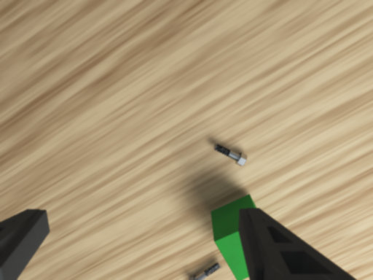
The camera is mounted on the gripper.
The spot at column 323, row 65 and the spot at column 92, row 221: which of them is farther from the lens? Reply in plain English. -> The spot at column 92, row 221 is the more distant one.
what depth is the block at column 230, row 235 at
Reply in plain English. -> Approximately 24.8 centimeters.
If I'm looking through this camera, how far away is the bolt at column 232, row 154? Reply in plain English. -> Approximately 26.6 centimeters.
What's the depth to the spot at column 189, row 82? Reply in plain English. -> Approximately 25.6 centimeters.
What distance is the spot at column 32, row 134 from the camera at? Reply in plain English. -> It's 27.1 centimeters away.
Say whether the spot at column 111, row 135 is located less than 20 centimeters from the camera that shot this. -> No
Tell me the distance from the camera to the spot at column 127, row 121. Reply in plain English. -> Approximately 26.6 centimeters.
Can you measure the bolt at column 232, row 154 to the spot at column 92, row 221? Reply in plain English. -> Roughly 13.7 centimeters.
